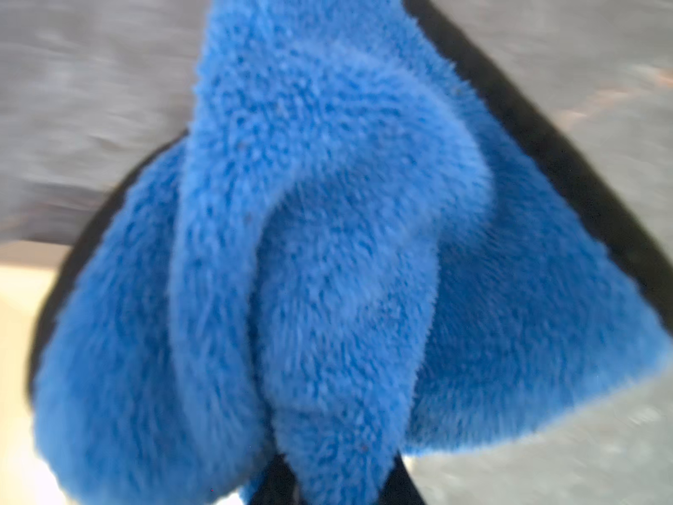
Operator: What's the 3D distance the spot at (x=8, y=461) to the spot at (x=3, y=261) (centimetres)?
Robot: 7.0 centimetres
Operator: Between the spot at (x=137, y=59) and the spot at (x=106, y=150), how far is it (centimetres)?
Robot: 2.8 centimetres
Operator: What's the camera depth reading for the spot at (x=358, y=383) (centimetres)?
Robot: 6.3 centimetres
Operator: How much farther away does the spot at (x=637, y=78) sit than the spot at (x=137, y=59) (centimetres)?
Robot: 4.1 centimetres
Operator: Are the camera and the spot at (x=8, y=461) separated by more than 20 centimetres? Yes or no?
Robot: no
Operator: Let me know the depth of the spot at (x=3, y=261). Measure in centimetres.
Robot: 8.9 centimetres
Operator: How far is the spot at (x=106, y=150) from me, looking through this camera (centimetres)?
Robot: 8.9 centimetres
